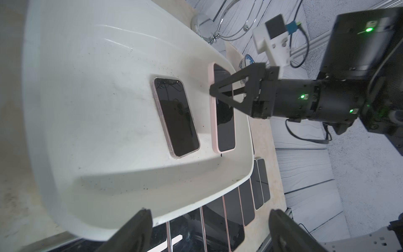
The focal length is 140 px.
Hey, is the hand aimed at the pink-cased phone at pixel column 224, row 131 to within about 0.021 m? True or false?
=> False
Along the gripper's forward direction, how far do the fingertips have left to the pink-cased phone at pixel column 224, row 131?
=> 0.163 m
